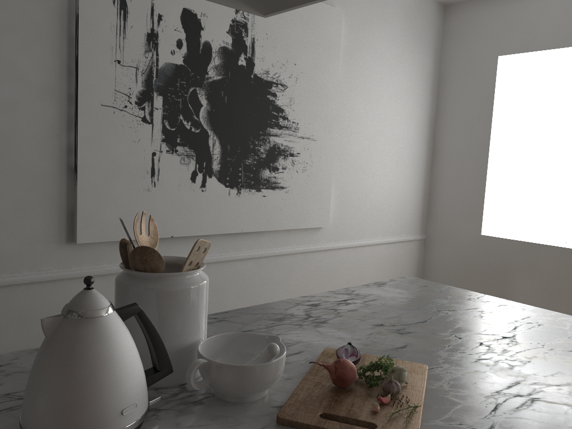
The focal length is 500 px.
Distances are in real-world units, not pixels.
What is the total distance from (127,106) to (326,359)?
5.21 ft

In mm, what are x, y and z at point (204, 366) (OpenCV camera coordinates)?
(-136, 254, 828)

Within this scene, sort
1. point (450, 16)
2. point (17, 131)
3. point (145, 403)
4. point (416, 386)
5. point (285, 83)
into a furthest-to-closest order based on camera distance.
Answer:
1. point (450, 16)
2. point (285, 83)
3. point (17, 131)
4. point (416, 386)
5. point (145, 403)

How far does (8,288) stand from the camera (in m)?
1.98

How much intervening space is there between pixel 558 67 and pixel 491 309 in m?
2.76

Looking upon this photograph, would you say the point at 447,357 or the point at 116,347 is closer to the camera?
the point at 116,347

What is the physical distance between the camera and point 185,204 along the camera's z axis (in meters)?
2.42

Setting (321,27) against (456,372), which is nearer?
(456,372)

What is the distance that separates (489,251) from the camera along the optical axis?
3.54m

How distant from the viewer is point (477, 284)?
361cm

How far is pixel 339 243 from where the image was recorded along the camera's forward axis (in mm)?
3255

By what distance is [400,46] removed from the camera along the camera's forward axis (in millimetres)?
3449

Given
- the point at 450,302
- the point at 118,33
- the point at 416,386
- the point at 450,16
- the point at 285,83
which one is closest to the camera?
the point at 416,386

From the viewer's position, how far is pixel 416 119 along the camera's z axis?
367cm

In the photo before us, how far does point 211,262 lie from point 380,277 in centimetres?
149

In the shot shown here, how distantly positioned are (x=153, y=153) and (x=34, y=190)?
1.72ft

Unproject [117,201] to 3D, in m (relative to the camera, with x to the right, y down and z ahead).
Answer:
(-0.75, -0.06, 2.19)

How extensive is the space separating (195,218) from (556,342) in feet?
5.56

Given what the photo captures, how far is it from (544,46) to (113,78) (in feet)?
8.89

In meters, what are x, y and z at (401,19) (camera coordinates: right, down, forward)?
(0.80, -1.35, 3.42)

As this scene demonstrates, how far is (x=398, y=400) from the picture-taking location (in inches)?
34.1

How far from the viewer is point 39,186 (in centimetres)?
201
